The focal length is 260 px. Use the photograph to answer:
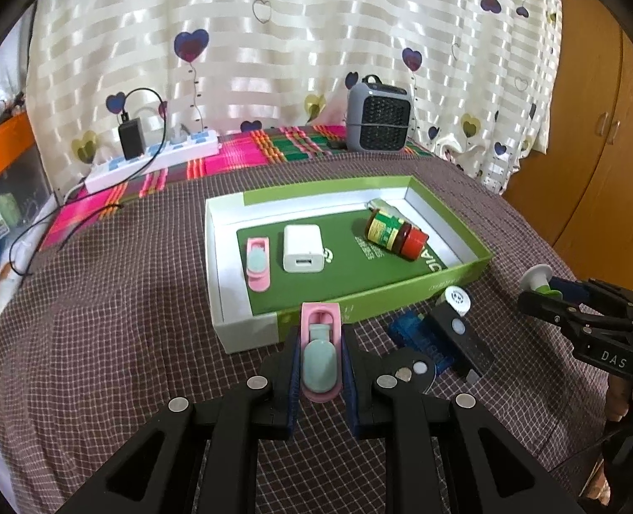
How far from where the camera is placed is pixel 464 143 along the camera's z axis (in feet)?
2.125

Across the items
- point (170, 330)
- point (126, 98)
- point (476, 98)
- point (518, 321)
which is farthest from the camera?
point (476, 98)

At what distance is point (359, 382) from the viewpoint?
0.250 feet

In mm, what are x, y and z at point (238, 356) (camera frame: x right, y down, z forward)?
(-52, 67, 158)

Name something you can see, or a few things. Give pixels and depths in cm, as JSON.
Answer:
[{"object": "pink clip", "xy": [321, 354], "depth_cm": 10.3}, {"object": "checked cloth", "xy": [109, 337], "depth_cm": 14.9}, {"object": "green box", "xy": [465, 270], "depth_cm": 19.4}]

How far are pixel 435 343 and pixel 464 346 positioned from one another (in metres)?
0.022

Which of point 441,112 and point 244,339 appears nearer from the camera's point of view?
point 244,339

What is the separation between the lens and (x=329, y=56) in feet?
1.322

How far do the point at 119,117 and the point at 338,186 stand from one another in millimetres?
450

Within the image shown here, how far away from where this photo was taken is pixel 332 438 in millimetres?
125

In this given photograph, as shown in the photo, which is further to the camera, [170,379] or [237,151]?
[237,151]

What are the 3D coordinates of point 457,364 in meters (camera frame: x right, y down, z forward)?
(0.101, 0.076, 0.153)

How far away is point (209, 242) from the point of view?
7.78 inches

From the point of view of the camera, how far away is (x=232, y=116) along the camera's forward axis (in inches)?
17.40

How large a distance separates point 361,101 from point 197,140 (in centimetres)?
27.8

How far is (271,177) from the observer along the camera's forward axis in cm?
33.0

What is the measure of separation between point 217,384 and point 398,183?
28.0 cm

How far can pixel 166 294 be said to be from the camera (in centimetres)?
18.9
